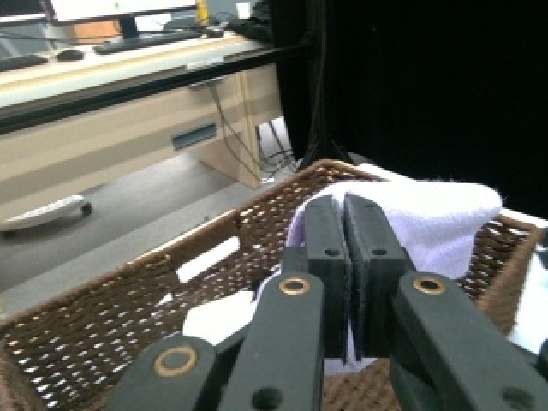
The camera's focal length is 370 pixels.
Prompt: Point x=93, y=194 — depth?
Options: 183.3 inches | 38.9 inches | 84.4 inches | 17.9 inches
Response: 84.4 inches

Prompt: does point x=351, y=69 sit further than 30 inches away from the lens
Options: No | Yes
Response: Yes

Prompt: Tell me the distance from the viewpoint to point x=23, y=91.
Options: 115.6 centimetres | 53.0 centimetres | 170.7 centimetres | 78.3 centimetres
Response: 115.6 centimetres

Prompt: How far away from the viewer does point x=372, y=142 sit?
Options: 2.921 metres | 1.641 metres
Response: 1.641 metres

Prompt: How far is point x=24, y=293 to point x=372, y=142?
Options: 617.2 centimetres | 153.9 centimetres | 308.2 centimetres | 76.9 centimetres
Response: 153.9 centimetres

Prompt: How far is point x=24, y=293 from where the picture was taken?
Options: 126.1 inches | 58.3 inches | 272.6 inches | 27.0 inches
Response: 58.3 inches

